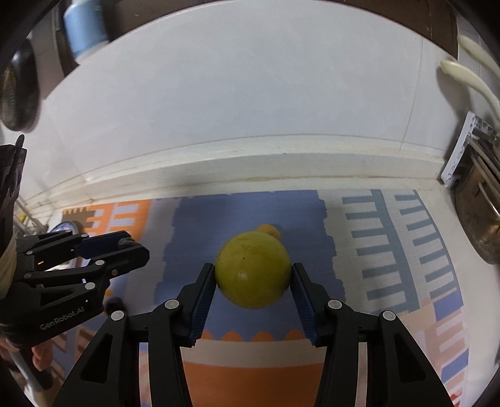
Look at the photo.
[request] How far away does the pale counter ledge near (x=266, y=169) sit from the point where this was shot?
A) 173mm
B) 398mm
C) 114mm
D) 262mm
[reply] D
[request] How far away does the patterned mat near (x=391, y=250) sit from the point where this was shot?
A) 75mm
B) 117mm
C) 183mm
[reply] C
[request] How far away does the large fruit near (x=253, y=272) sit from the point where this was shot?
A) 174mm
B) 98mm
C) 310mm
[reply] B
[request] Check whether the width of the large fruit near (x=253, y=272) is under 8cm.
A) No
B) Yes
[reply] B
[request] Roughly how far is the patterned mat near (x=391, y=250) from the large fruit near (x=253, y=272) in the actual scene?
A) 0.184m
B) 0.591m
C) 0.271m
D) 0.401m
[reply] A
